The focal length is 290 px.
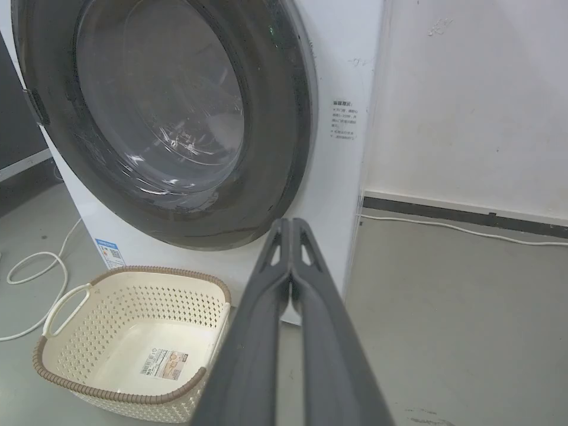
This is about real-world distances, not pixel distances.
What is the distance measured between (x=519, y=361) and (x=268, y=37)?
29.19 inches

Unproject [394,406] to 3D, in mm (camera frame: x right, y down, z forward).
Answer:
(198, 346, 508)

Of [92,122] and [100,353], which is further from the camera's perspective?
[100,353]

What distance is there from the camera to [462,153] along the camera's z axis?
82.0 cm

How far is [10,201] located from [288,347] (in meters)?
1.306

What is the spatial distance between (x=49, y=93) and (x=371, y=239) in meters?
0.832

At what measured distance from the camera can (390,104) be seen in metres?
0.812

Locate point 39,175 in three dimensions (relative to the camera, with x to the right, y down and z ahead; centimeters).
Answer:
(-111.7, -17.2, 128.5)

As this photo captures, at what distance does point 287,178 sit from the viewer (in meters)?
0.356

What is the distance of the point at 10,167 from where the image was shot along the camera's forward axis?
101.5cm

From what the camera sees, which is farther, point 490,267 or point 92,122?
point 490,267

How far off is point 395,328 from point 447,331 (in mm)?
112

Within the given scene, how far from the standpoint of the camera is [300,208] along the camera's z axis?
1.452ft

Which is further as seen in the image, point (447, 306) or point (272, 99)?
point (447, 306)

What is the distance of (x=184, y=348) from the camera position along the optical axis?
60.5cm

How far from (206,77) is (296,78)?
19.3 centimetres

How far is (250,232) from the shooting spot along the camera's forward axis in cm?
43.8

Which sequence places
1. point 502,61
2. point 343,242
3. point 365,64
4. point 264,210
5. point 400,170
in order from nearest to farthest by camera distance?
point 365,64
point 264,210
point 343,242
point 502,61
point 400,170

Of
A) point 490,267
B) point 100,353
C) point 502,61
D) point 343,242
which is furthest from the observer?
point 490,267

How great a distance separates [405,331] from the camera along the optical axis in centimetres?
63.5

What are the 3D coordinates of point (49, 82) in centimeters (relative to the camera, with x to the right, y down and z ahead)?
(-37.7, -21.0, 44.8)

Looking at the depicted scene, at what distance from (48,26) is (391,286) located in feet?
2.758

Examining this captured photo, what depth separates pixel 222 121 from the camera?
0.453 meters
